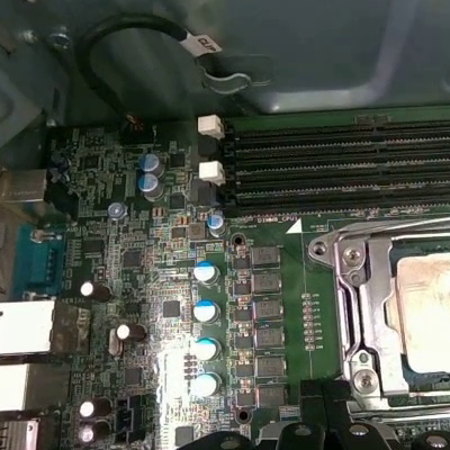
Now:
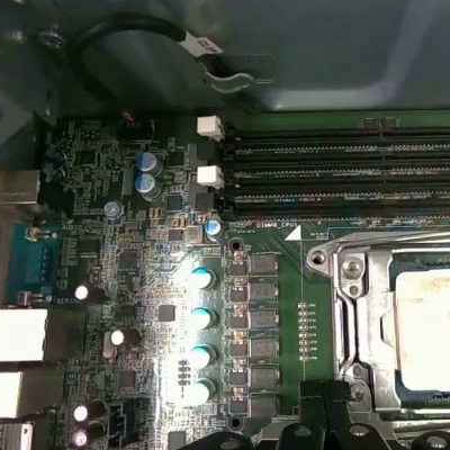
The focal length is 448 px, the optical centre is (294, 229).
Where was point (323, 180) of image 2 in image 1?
[321, 174]
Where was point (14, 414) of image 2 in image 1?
[20, 407]
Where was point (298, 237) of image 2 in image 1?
[299, 230]
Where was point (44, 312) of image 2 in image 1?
[51, 303]
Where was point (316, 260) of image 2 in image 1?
[318, 251]
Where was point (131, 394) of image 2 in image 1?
[137, 391]
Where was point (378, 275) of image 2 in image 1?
[379, 262]
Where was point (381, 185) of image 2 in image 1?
[377, 176]
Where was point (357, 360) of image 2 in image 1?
[362, 346]
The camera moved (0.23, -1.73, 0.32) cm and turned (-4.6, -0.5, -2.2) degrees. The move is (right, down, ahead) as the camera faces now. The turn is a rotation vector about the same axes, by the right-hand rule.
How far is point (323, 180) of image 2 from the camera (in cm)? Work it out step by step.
Same point in image 1: (321, 174)
Lens distortion: small
Without the rotation = (321, 174) rotated by (4.6, 0.5, 2.2) degrees = (328, 138)
Parallax in y = 138 - 180 = -42 px
Pixels from centre = 138 - 229 = -91 px
Depth = (focal length · move down - pixels from centre · move ahead) / parallax = (448 · (-1.73) - (-91) · 0.32) / (-42) = (-775.04 - (-29.12)) / (-42) = -745.92 / (-42) = 17.8 cm
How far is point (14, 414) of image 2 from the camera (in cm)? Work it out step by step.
Same point in image 1: (20, 407)
Lens distortion: too large to triangulate
Depth by eye ≈ 13.8 cm
